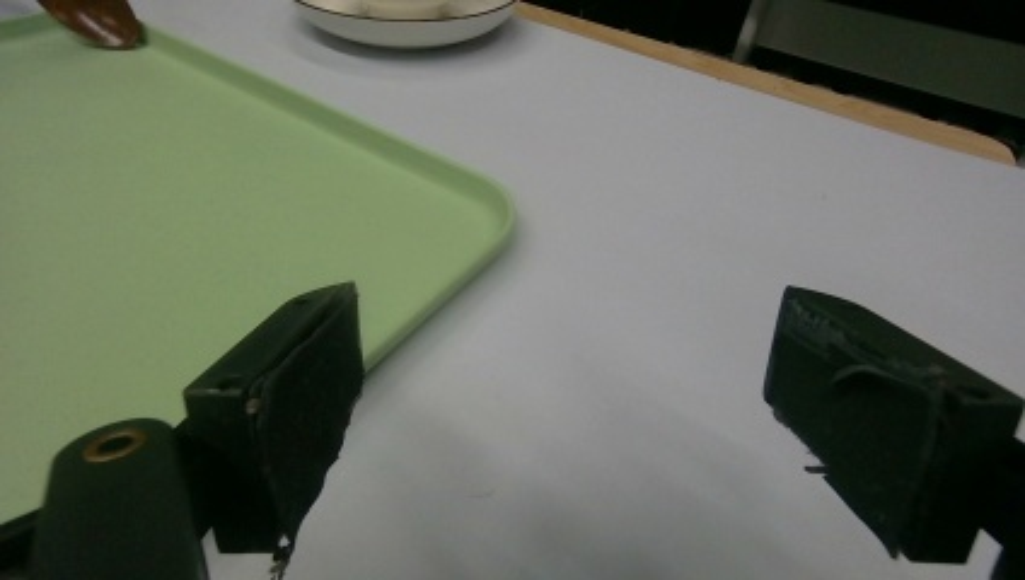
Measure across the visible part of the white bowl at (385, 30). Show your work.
Actual span ≈ 12.7 cm
Edge pixels: (315, 24), (499, 24)
Apparent span = 499 - 315 = 184 px
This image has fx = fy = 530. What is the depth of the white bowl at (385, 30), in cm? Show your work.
Distance from the camera = focal length · actual span / apparent span = 530 · 12.7 / 184 = 36.6 cm
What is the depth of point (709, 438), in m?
0.175
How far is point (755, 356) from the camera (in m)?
0.201
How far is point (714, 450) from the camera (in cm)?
17.2
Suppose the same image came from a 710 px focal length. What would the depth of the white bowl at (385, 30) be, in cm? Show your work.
Distance from the camera = focal length · actual span / apparent span = 710 · 12.7 / 184 = 49.0 cm
